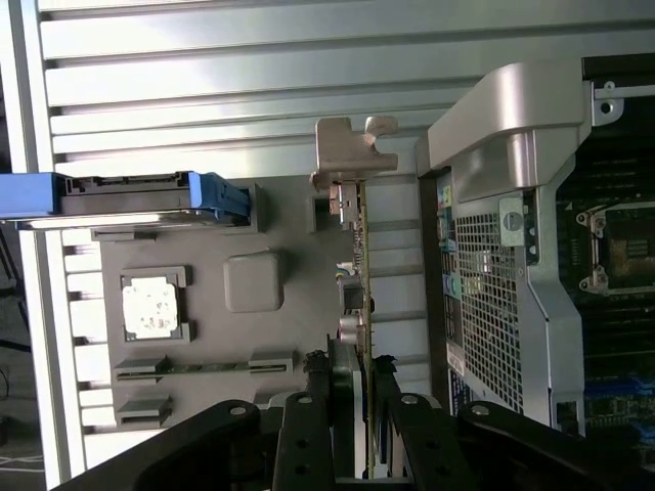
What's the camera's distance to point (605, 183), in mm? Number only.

331

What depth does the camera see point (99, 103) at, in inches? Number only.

13.6

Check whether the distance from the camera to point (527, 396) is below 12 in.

yes

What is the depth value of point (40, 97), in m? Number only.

0.345

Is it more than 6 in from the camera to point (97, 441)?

yes

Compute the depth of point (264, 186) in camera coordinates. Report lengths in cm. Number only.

34.3

